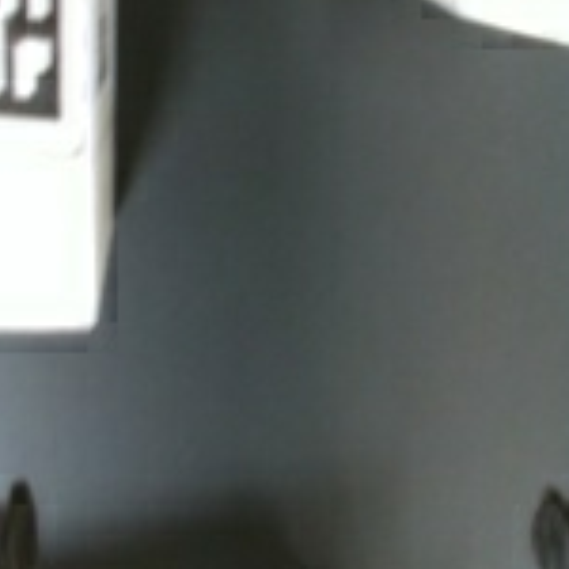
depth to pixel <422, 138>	14.5 cm
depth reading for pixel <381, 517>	16.6 cm
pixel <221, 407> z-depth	15.0 cm
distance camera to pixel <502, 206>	15.2 cm
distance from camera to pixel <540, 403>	16.7 cm
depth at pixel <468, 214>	15.1 cm
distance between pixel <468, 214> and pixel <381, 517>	5.1 cm
